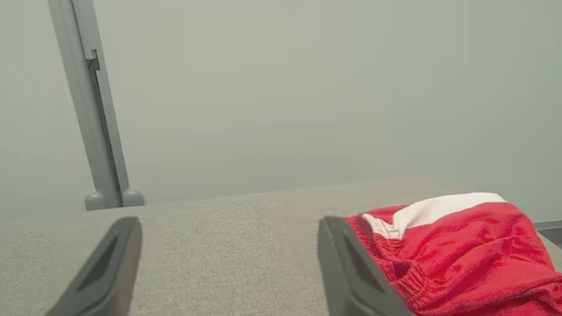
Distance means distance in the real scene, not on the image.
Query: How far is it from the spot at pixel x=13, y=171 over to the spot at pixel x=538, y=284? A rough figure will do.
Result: approximately 80cm
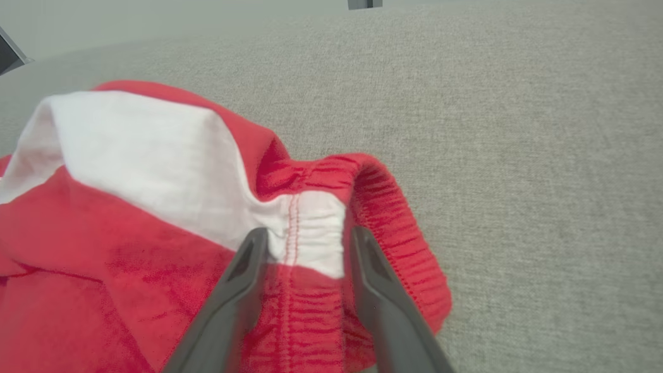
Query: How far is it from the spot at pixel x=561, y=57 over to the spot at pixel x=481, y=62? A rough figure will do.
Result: approximately 5cm
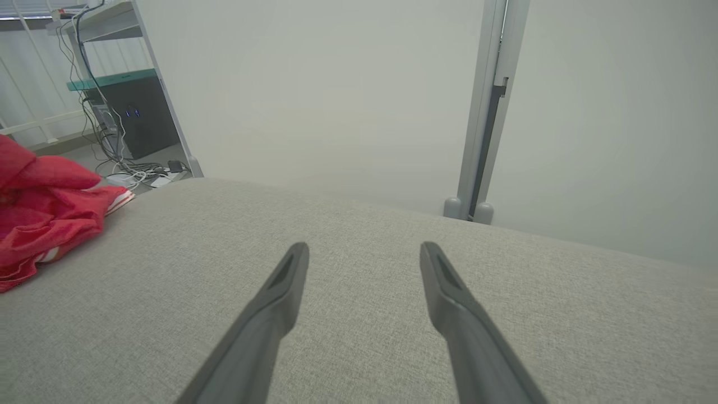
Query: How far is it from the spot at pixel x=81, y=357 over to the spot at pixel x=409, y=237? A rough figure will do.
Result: approximately 32cm
